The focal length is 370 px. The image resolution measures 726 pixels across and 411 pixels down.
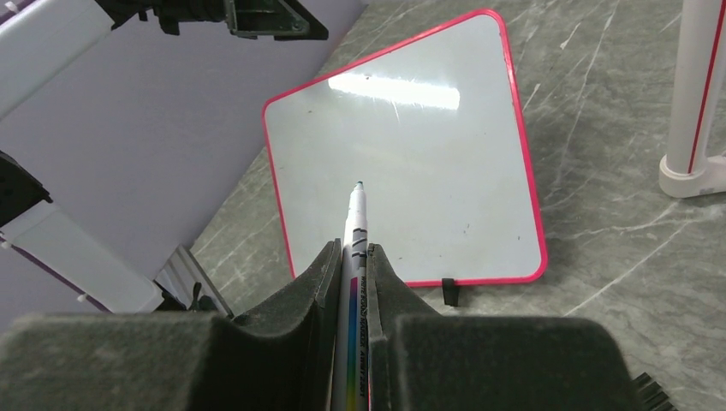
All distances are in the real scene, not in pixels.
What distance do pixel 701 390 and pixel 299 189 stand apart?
0.462m

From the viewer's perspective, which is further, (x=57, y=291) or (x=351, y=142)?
(x=57, y=291)

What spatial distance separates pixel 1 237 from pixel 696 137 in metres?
0.648

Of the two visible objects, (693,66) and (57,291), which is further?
(57,291)

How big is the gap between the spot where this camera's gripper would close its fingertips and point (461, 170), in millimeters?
275

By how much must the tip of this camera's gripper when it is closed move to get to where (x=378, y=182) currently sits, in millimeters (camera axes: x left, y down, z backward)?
(-17, -44, -304)

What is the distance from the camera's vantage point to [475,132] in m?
0.385

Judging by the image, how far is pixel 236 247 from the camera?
28.02 inches

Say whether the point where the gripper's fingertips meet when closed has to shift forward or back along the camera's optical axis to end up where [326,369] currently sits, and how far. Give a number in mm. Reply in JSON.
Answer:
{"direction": "back", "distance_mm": 58}

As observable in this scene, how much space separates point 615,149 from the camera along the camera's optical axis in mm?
418

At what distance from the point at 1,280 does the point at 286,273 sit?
501 millimetres

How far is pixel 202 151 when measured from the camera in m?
0.780

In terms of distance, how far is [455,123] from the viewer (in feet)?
1.296

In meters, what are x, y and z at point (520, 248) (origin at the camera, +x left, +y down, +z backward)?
(-0.152, 0.045, -0.375)

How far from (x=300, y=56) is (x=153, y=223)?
482 millimetres

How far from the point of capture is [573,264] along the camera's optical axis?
15.28 inches

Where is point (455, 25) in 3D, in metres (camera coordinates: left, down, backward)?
(-0.089, -0.184, -0.381)

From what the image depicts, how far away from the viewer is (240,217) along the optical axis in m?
0.754

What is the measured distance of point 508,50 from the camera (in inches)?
14.18

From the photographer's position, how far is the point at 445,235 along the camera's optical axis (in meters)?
0.416

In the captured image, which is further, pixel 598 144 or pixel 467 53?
pixel 598 144

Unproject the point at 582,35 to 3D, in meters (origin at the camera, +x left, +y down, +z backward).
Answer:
(-0.296, -0.234, -0.511)

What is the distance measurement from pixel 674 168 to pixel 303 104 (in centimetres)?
41.3

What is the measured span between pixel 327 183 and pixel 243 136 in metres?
0.419

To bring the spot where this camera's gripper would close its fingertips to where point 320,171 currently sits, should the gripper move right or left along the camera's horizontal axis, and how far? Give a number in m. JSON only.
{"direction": "left", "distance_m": 0.060}

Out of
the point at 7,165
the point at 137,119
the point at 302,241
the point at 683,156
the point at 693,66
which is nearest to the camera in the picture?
the point at 693,66

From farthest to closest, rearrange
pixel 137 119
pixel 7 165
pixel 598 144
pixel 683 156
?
pixel 137 119, pixel 598 144, pixel 7 165, pixel 683 156
